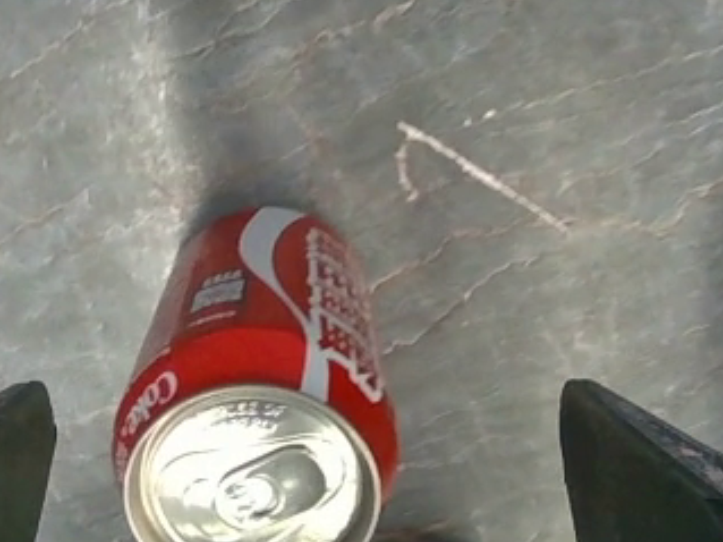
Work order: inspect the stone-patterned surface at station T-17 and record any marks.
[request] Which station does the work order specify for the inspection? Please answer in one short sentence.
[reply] The work order specifies station T-17.
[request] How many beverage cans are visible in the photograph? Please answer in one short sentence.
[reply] There is one beverage can visible.
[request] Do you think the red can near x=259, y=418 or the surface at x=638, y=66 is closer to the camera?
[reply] The red can near x=259, y=418.
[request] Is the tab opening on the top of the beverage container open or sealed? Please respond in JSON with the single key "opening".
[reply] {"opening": "sealed"}
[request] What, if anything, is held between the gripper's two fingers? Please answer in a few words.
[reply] Nothing is being held.
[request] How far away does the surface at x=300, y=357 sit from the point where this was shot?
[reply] 0.186 m.
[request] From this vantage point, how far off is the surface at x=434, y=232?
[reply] 0.288 m.
